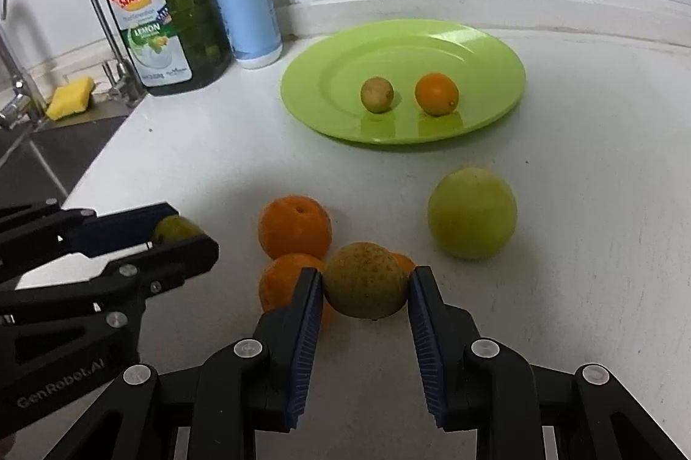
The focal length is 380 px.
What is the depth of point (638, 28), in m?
0.380
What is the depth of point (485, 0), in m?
0.402
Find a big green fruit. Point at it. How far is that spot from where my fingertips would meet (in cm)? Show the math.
Where the fingertips would meet: pixel (367, 280), depth ≈ 12.9 cm
Big green fruit: pixel (473, 212), depth ≈ 18.3 cm
Ahead = object depth - fingertip depth = 18.3 - 12.9 = 5.4 cm
Right of the fingertips ≈ 5.3 cm
Down from the fingertips ≈ -1.8 cm
Distance = √(ahead² + right² + down²) = √(5.4² + 5.3² + (-1.8)²) = 7.8 cm
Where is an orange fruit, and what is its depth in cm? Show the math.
Position in the image: (292, 223)
Edge pixels: (258, 227), (330, 226)
Apparent size = √((330 - 258)² + (227 - 226)²) = 72 px
Actual size ≈ 4.0 cm
Distance = focal length · actual size / apparent size = 380 · 4.0 / 72 = 21.1 cm
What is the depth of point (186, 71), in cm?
38.0
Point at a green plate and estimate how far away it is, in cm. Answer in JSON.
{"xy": [323, 80], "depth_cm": 35.1}
